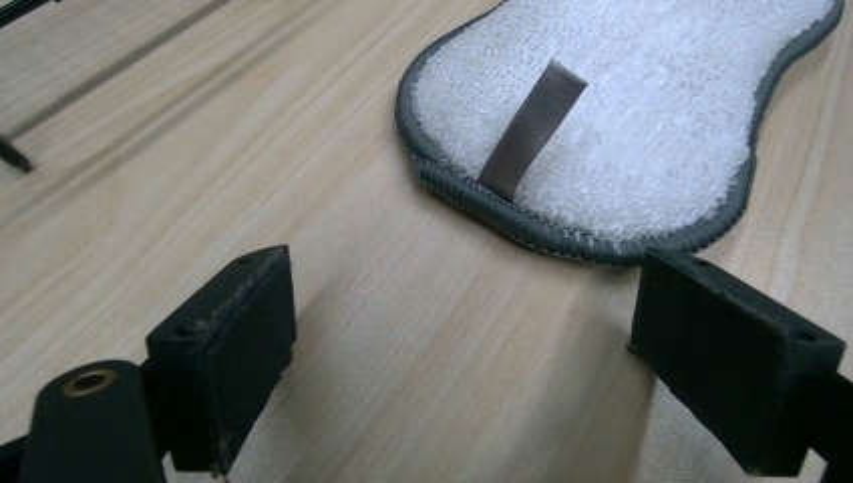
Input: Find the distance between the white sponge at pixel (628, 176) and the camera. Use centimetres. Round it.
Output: 11 cm.
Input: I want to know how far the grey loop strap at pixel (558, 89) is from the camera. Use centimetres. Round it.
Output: 10 cm.
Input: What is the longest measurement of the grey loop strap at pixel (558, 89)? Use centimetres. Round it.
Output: 3 cm.
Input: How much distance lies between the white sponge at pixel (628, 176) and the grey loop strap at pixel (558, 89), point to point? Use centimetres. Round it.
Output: 3 cm.
